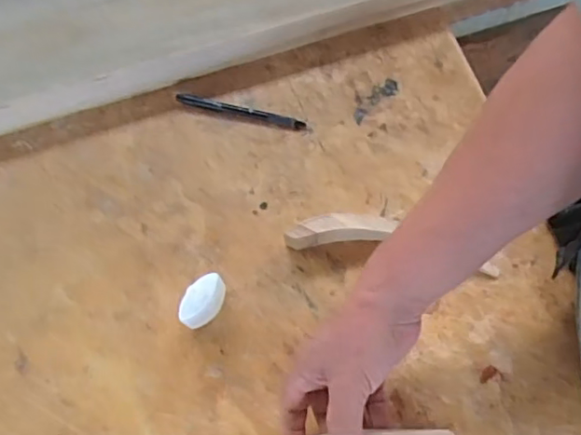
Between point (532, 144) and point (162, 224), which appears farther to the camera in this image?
point (162, 224)

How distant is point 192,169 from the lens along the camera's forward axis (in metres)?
0.62

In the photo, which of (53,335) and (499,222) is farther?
(53,335)

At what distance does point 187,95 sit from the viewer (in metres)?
0.65

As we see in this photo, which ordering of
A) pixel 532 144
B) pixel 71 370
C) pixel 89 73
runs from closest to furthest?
pixel 532 144 < pixel 71 370 < pixel 89 73

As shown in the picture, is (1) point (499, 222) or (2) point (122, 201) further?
(2) point (122, 201)

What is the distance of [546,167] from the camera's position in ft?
1.17

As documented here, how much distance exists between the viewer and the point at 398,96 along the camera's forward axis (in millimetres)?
644

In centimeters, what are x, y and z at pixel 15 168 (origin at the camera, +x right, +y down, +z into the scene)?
(-28.7, -5.2, 64.1)

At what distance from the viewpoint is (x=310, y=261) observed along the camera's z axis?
586 mm

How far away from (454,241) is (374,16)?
1.180 feet

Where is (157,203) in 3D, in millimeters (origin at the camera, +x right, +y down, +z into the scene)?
(-134, -14, 612)

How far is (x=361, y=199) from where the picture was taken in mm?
606

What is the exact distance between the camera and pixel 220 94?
66.0 centimetres

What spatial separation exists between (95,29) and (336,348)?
43.1cm

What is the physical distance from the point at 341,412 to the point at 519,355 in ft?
0.71

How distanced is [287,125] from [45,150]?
0.842ft

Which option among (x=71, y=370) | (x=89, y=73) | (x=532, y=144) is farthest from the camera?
(x=89, y=73)

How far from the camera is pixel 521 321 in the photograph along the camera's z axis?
1.826 feet

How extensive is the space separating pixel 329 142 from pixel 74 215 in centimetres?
27.1

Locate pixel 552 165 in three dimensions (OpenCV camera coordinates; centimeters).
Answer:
(15.9, -3.2, 35.5)

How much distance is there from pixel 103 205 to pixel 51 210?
53mm

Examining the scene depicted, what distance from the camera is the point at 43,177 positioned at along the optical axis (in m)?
0.64
